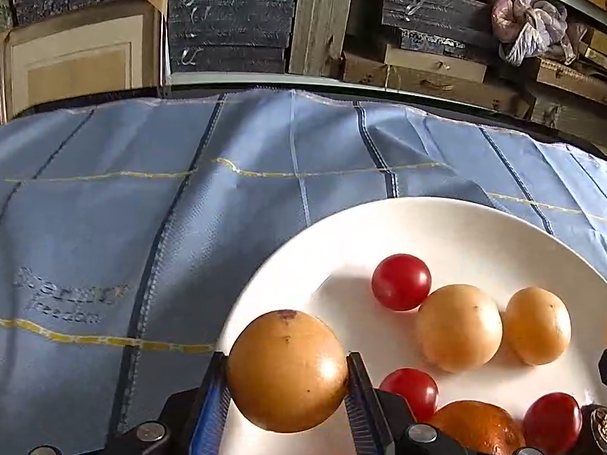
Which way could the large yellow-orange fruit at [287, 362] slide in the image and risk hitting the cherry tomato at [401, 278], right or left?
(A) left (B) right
B

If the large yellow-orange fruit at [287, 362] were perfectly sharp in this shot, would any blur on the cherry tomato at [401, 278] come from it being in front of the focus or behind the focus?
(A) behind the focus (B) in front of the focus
A

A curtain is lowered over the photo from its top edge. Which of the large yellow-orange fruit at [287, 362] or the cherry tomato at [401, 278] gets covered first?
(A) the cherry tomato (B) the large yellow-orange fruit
A

